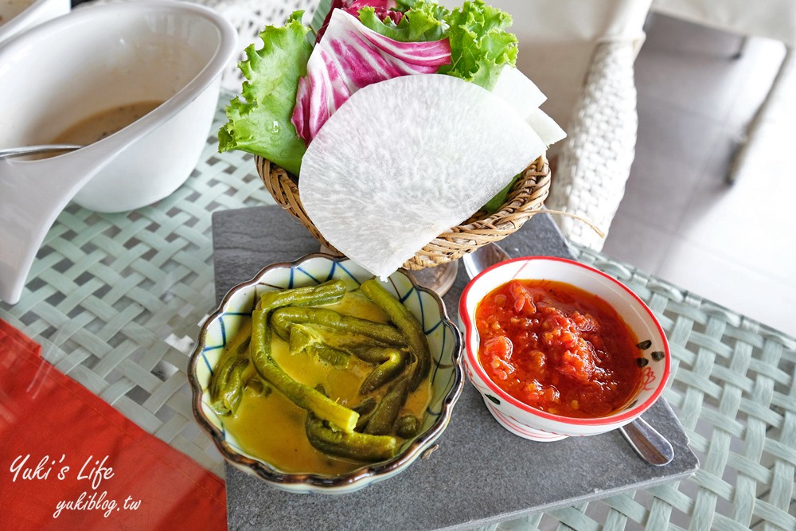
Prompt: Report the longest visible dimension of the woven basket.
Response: 11.8 cm.

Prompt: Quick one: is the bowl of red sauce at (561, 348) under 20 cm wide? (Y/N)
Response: Y.

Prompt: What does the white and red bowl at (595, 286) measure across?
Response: 9.4 cm.

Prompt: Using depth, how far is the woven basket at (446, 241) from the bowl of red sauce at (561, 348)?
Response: 6.8 cm.

